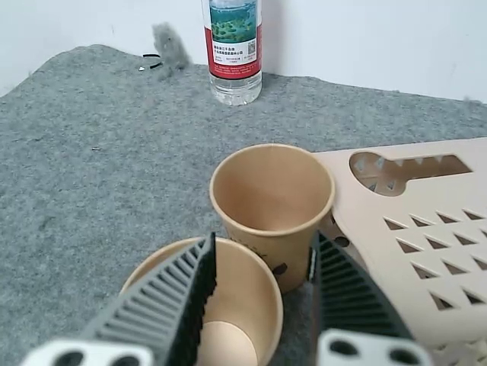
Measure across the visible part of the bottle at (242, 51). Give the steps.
Real span ≈ 5.5 cm
Edges: (207, 52), (261, 51)
Apparent span = √((261 - 207)² + (52 - 51)²) = 54 px
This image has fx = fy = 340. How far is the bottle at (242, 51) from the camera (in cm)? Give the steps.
Distance = focal length × real span / apparent span = 340 × 5.5 / 54 = 34.6 cm
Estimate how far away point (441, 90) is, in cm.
38.1
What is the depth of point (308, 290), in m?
0.22
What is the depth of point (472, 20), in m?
0.33
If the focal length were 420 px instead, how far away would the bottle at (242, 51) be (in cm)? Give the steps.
Distance = focal length × real span / apparent span = 420 × 5.5 / 54 = 42.8 cm
